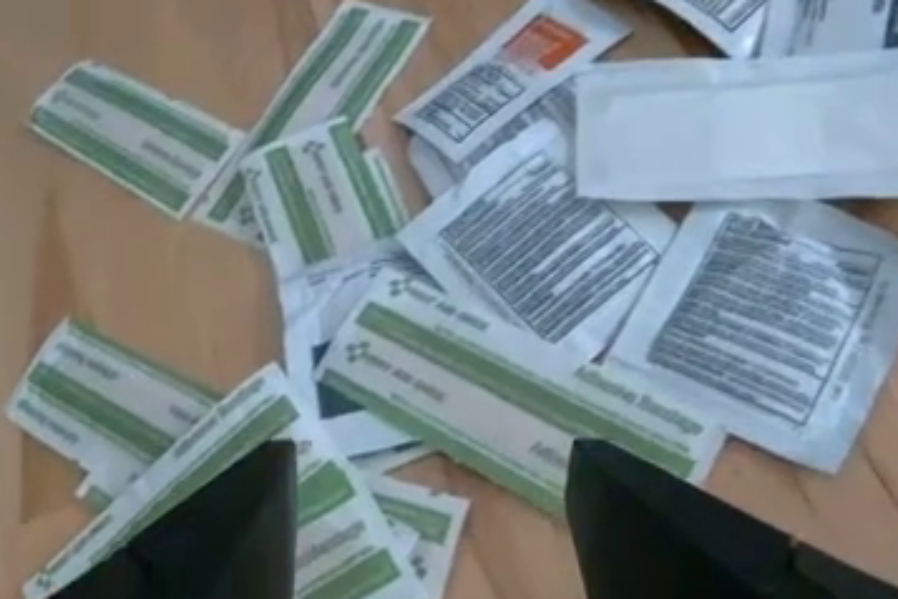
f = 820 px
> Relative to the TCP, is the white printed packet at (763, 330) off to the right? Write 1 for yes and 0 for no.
1
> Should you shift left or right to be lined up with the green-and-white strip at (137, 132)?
The answer is left.
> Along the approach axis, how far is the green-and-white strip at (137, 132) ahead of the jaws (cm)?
Approx. 18.1 centimeters.
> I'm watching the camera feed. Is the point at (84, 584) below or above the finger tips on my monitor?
The point at (84, 584) appears below the finger tips in the picture.
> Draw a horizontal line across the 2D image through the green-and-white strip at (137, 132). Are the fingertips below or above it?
In the 2D image, the fingertips are below the green-and-white strip at (137, 132).
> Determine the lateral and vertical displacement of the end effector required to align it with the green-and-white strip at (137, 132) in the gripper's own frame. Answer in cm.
You'd move 8.7 centimeters left and 2.2 centimeters up.
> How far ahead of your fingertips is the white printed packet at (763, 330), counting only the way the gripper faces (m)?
0.069 meters ahead.
